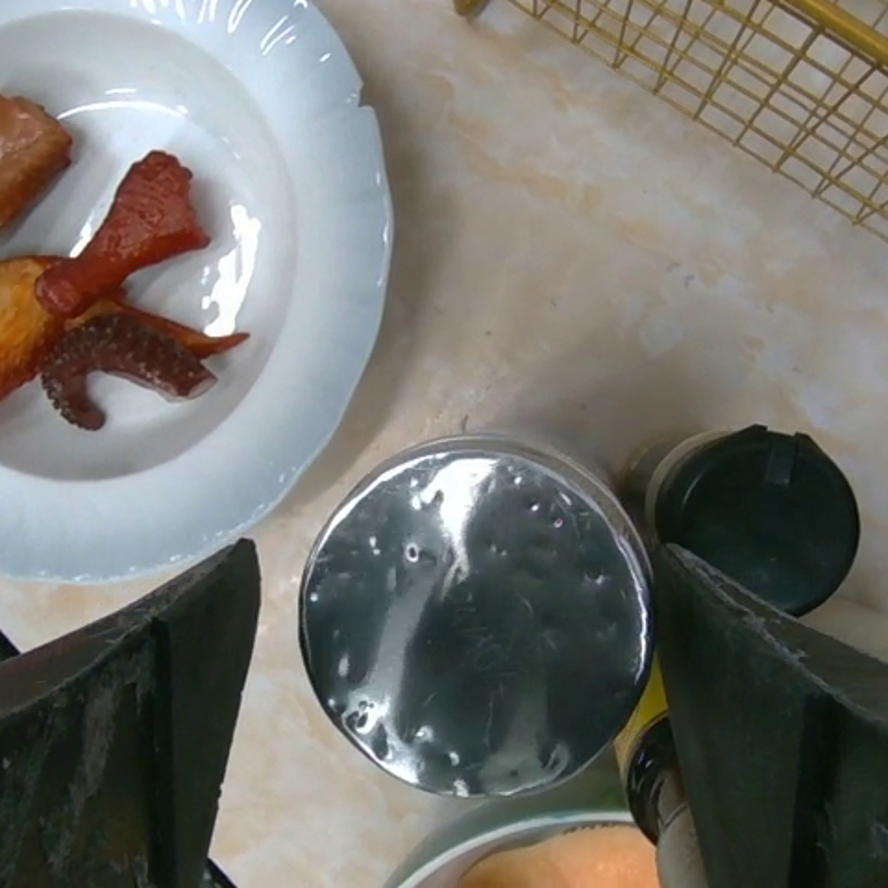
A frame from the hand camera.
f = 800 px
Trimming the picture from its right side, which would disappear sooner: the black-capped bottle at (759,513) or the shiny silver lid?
the black-capped bottle
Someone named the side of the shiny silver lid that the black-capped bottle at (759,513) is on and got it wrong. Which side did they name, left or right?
left
